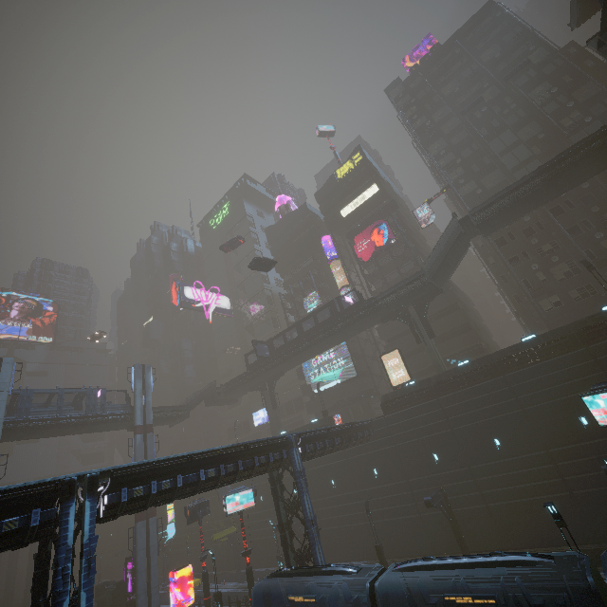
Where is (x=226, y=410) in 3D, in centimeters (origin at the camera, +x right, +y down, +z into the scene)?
(-1964, 2711, 7712)

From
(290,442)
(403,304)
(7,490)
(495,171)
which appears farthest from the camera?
(495,171)

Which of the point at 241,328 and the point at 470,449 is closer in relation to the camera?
the point at 470,449

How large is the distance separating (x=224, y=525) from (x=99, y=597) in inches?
602

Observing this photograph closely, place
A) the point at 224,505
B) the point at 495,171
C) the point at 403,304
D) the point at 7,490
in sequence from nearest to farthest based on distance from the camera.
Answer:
the point at 7,490, the point at 224,505, the point at 403,304, the point at 495,171

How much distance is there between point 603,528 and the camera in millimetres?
20875

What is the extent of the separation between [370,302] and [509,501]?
2173 centimetres

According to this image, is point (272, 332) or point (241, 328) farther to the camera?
point (241, 328)

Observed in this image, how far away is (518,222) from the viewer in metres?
37.5

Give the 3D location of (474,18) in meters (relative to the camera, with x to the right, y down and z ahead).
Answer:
(26.23, -43.67, 46.50)

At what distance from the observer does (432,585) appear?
21.9 metres

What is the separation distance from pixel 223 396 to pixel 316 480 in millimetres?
22942

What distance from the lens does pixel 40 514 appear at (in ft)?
38.4

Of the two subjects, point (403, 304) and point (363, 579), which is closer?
point (363, 579)

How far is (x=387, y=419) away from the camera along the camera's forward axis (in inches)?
1244

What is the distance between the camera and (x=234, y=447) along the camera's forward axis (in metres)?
20.3

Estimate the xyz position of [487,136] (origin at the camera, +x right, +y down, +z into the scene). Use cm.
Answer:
(2452, -2225, 4034)

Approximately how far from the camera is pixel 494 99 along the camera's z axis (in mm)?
42219

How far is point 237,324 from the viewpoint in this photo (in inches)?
2953

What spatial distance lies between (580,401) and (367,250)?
103 feet

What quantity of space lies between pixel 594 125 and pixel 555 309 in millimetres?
20952

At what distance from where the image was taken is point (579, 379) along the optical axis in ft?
75.2

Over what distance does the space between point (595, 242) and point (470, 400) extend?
2179cm
